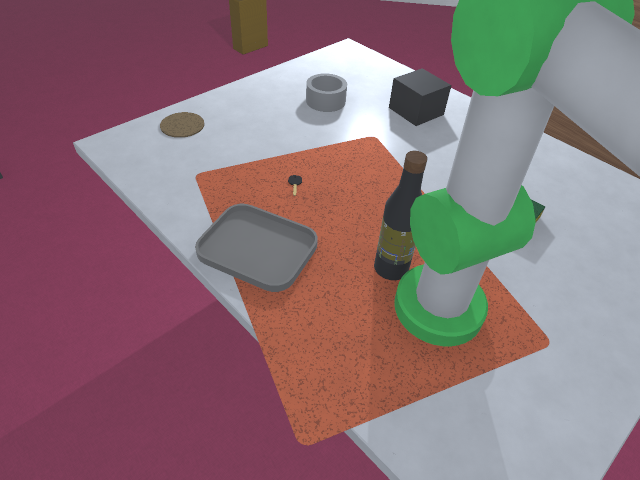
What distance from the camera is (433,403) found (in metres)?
0.662

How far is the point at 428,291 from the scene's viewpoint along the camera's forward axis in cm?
70.2

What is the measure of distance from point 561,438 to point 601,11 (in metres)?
0.515

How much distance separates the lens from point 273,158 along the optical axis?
40.46 inches

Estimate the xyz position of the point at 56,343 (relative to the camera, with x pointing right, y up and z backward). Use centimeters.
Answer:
(-81.2, -31.9, -149.0)

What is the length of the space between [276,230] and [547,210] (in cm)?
53.2

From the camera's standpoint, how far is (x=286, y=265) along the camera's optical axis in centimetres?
81.8

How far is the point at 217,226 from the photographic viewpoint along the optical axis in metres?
0.872

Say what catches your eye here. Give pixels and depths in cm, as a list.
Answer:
- bottle (398, 221): 71.5 cm
- tray (257, 247): 84.4 cm

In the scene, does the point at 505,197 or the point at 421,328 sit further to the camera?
the point at 421,328

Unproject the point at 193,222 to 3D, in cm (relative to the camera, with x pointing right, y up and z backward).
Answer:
(-23.1, 3.2, -88.5)

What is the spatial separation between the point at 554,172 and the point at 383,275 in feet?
1.643

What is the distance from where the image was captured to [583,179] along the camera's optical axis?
102.4 cm

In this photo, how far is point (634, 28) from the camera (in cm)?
38.6

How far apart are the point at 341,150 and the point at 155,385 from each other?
886mm

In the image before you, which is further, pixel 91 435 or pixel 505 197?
pixel 91 435

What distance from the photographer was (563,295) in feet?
2.635

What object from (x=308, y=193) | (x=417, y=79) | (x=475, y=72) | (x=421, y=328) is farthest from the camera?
(x=417, y=79)
